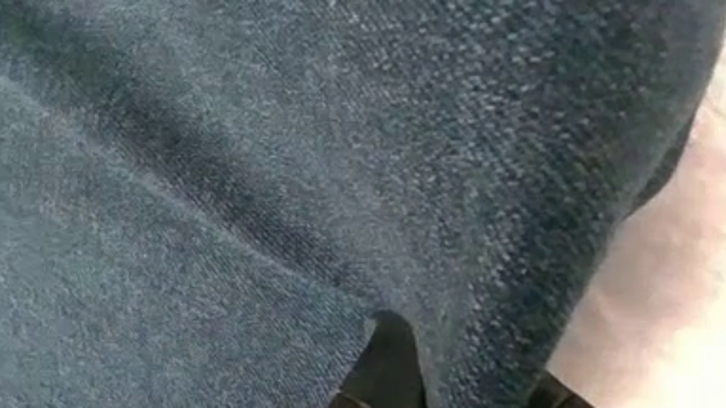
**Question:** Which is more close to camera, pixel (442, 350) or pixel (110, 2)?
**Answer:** Pixel (442, 350).

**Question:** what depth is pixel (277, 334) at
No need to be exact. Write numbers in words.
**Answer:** Fourteen centimetres.

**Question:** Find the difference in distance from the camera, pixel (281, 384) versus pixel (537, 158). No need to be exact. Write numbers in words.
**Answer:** Six centimetres.

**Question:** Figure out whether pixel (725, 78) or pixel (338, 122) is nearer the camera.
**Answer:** Pixel (725, 78).

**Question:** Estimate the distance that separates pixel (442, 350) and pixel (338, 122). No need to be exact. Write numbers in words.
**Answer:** Five centimetres.

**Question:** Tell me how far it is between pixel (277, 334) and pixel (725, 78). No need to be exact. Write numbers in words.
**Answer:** Ten centimetres.

